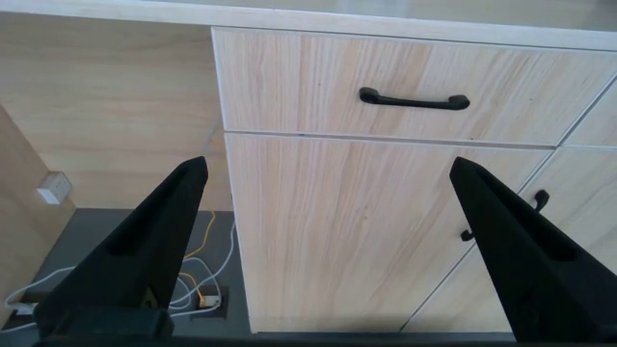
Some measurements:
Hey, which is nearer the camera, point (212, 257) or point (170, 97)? Point (170, 97).
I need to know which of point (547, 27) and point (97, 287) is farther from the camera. Point (547, 27).
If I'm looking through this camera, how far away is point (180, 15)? Approx. 30.2 cm.
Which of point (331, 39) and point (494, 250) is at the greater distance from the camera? Point (331, 39).
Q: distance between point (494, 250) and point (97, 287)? Approx. 10.7 cm.
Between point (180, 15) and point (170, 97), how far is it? Approx. 68.3 cm.
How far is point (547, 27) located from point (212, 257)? Approx. 110.0 cm.
